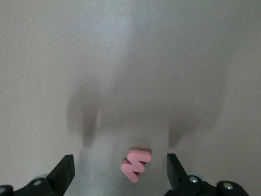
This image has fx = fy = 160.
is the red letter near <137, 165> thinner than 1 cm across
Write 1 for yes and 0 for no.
0
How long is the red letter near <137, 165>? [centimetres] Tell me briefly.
The real-world length of the red letter near <137, 165> comes to approximately 3.4 cm.
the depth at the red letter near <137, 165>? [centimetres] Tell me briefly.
The red letter near <137, 165> sits 16.8 cm from the camera.
